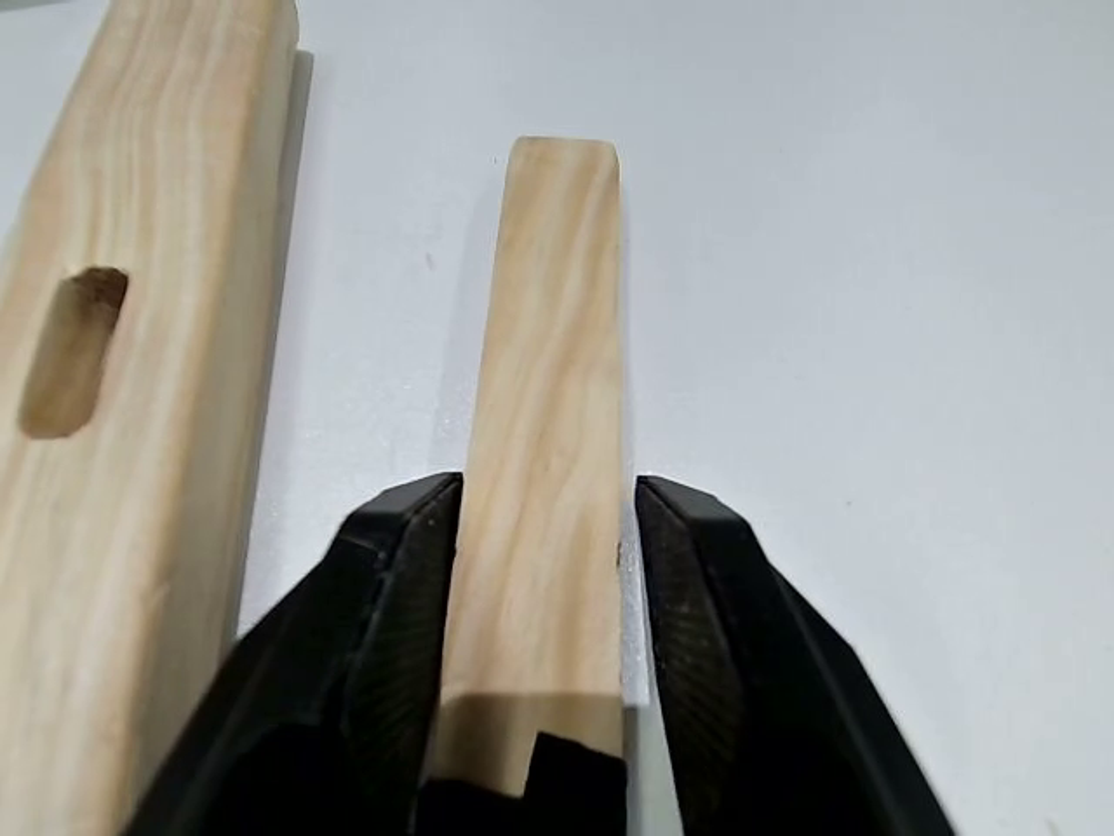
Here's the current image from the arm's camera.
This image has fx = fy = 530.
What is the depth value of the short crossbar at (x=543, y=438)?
0.092 meters
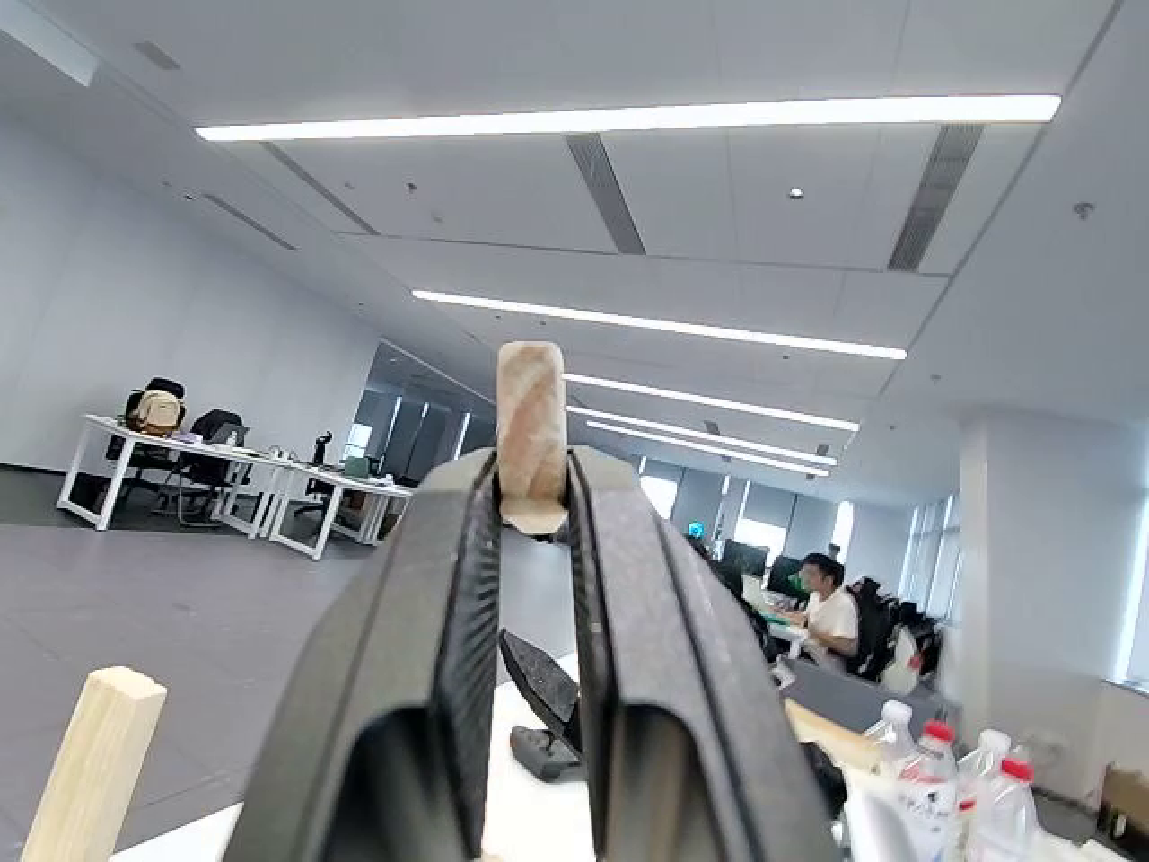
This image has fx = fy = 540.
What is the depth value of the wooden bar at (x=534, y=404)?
0.096 meters
